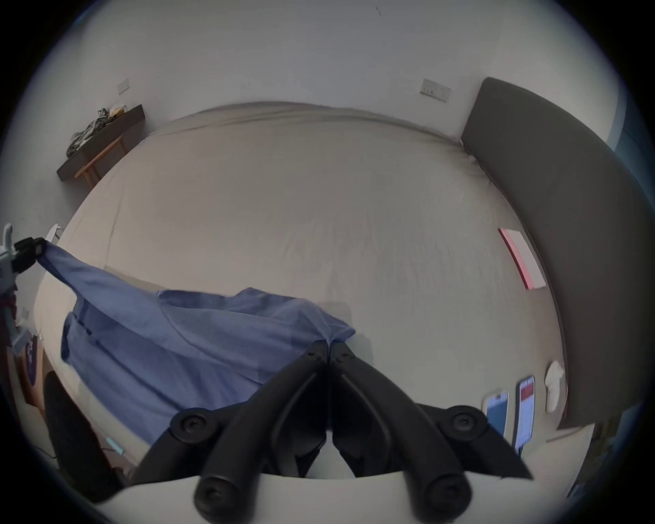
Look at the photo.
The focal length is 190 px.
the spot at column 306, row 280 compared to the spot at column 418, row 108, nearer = spot at column 306, row 280
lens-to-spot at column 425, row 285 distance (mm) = 316
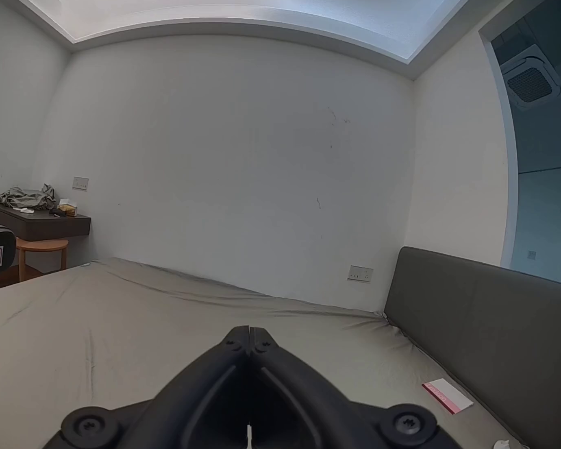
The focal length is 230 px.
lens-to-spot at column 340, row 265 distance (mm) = 1503
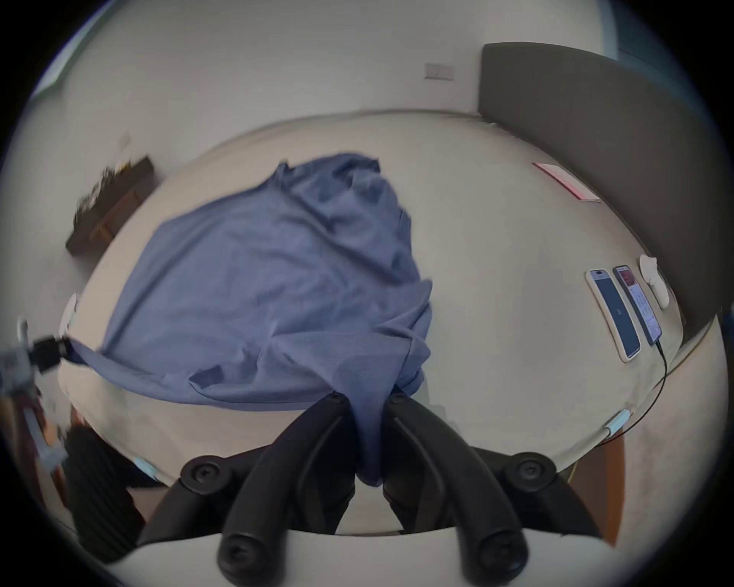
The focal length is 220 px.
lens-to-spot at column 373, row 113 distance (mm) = 865
